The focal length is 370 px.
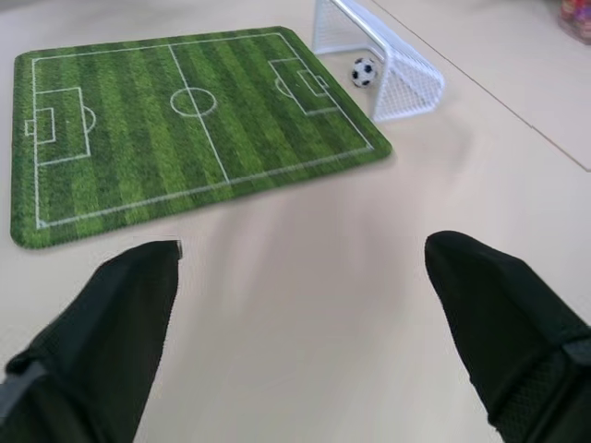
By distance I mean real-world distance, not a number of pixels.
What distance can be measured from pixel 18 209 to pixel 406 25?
0.409 m

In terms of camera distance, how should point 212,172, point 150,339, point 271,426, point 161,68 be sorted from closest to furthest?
point 150,339 → point 271,426 → point 212,172 → point 161,68

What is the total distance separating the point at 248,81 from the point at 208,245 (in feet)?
0.533

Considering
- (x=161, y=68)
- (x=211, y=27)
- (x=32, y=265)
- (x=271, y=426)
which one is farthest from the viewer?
(x=211, y=27)

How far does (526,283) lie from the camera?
0.229 feet

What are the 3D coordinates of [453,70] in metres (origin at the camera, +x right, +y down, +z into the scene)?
(0.157, -0.145, 0.347)

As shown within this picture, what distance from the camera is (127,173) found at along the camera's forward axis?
22.2 cm

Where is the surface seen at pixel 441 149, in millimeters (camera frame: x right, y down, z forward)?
(111, -52, 268)

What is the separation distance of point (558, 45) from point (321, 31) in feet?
0.899

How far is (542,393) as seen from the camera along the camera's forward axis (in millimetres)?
62

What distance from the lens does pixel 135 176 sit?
221 mm

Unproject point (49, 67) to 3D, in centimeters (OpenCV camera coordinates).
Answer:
(-19.0, -12.1, 28.4)

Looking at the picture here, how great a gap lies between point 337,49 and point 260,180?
19.1cm

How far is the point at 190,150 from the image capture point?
0.240 m

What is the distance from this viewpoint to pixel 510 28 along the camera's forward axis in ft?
1.413

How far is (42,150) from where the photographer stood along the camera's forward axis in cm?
22.8

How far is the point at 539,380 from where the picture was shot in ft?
0.205

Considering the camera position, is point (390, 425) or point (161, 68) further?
point (161, 68)

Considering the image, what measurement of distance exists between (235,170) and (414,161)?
0.125 meters

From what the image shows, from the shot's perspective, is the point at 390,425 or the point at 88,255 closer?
the point at 390,425

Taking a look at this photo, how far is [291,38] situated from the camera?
352mm

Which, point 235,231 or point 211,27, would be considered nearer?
point 235,231

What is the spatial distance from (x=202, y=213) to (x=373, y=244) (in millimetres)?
99
